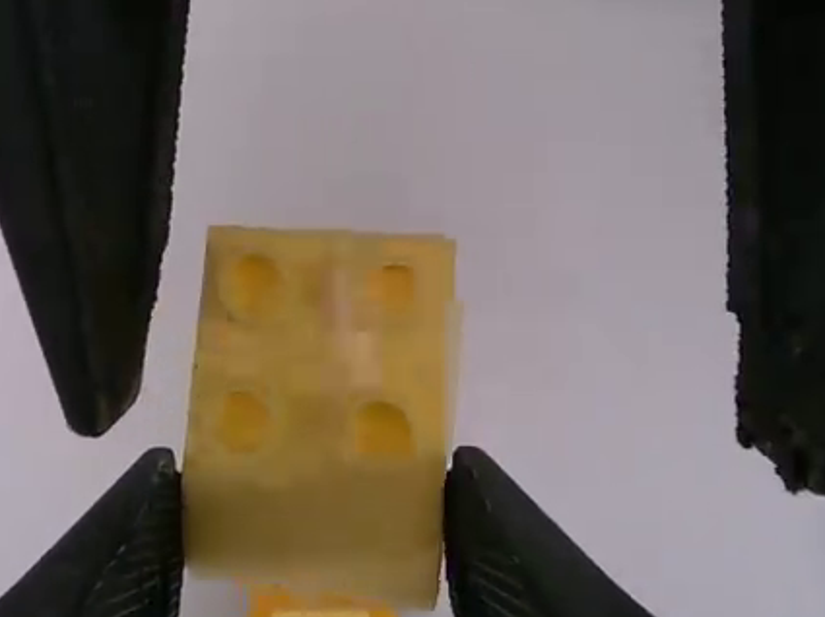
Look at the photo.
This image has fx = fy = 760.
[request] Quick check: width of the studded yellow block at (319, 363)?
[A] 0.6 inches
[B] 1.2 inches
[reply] [B]
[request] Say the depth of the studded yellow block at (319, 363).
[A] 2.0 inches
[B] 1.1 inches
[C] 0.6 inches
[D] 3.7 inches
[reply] [D]
